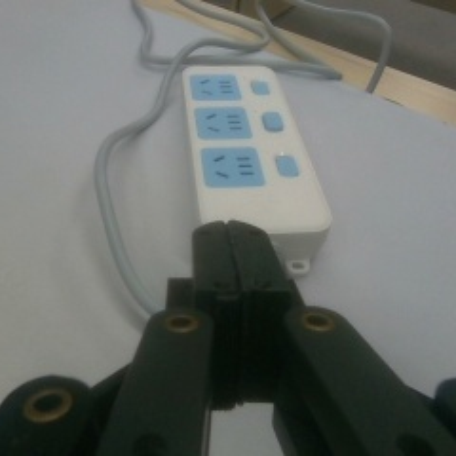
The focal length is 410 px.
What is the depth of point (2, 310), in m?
0.21
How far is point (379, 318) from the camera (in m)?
0.21
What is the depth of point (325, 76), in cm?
36.4
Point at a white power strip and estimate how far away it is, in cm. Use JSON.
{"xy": [259, 189], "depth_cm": 23.0}
